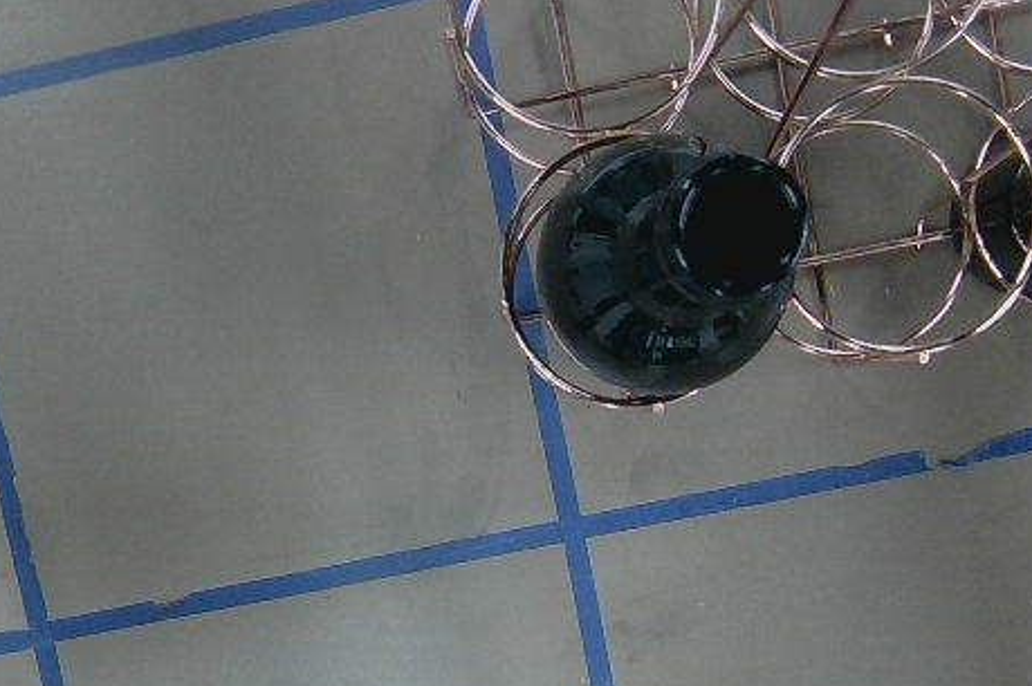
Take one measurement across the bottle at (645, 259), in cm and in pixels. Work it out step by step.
Physical size ~ 6.9 cm
Opposite edges: (543, 226), (786, 304)
Size in the image = sqrt((786 - 543)**2 + (304 - 226)**2) = 255 px
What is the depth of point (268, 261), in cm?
44.9
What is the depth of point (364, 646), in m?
0.463
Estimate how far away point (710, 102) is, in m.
0.434
